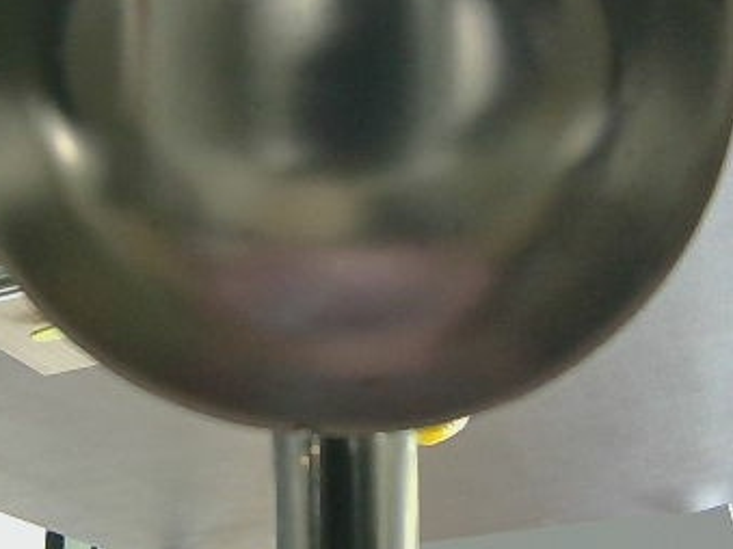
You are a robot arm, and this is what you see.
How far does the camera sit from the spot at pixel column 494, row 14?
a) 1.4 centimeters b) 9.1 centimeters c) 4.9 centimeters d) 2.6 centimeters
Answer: b) 9.1 centimeters
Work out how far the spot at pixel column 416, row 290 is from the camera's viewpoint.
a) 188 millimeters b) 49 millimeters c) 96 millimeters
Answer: c) 96 millimeters
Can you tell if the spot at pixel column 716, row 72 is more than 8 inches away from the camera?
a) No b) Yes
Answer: a) No
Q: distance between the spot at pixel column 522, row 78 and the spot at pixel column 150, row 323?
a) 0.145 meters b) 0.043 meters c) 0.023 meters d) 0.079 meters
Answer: b) 0.043 meters
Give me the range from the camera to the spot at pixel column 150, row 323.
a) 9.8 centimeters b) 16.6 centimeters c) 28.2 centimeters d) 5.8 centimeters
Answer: a) 9.8 centimeters
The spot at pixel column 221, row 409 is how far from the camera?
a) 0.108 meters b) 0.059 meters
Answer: a) 0.108 meters
